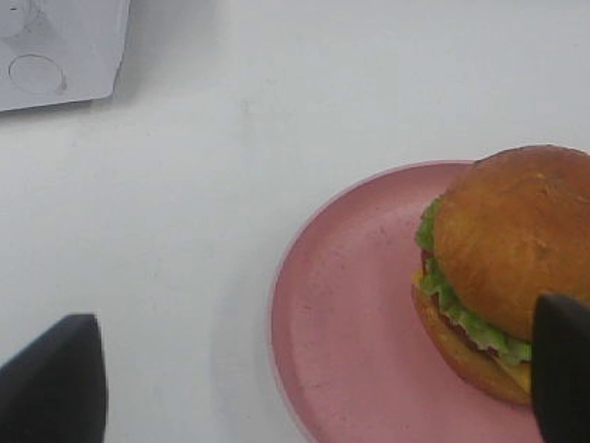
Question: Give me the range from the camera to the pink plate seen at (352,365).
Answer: 38.5 centimetres

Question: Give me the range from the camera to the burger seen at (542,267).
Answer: 31.2 centimetres

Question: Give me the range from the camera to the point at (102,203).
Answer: 48.3 centimetres

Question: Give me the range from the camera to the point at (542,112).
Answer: 49.7 centimetres

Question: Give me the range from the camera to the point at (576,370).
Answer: 10.3 centimetres

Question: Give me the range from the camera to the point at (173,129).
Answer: 52.1 centimetres

